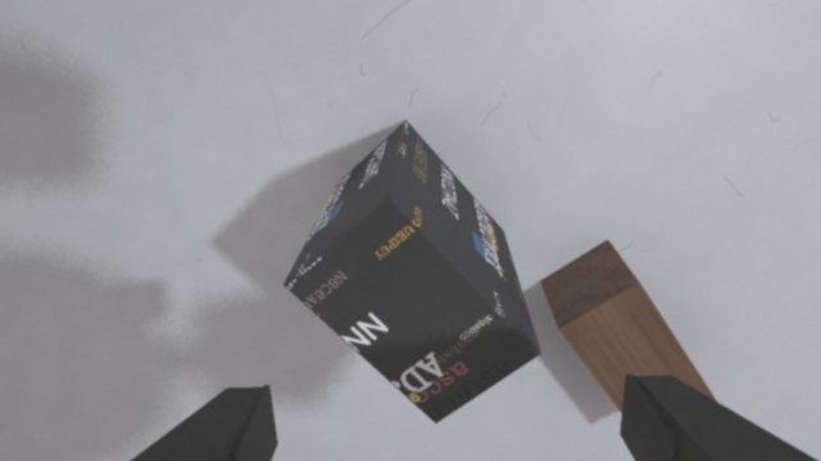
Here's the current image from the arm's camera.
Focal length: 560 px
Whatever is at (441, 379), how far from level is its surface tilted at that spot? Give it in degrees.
0
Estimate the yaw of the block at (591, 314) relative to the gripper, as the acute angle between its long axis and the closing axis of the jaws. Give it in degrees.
55
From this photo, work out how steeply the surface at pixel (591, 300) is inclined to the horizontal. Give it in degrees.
90
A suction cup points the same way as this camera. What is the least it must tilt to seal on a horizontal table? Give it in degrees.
21
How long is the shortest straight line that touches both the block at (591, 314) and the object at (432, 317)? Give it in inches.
1.1
